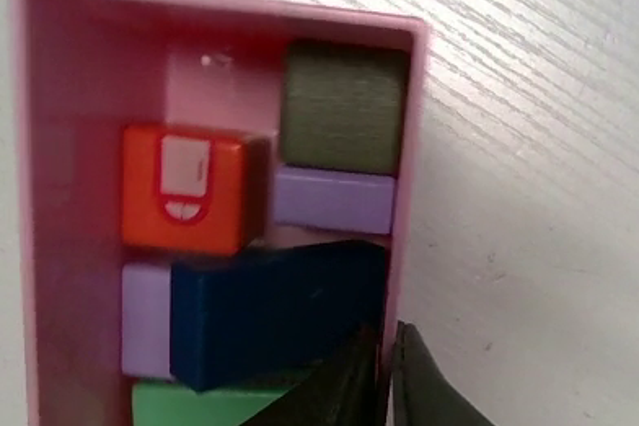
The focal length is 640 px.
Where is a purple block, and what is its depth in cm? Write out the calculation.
Location: (310, 198)
Edges: (330, 228), (336, 172)
Span in the image = sqrt((336 - 330)^2 + (228 - 172)^2) = 56 px
True span ≈ 1.4 cm
Distance from the camera = focal length * true span / span in the image = 640 * 1.4 / 56 = 16.0 cm
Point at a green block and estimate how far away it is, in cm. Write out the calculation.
Location: (343, 88)
Edges: (337, 170), (349, 47)
Span in the image = sqrt((349 - 337)^2 + (170 - 47)^2) = 124 px
True span ≈ 2.8 cm
Distance from the camera = focal length * true span / span in the image = 640 * 2.8 / 124 = 14.5 cm
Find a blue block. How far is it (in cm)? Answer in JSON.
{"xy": [256, 315], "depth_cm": 14.8}
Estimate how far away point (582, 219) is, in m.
0.194
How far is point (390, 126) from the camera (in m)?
0.148
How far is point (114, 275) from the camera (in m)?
0.153
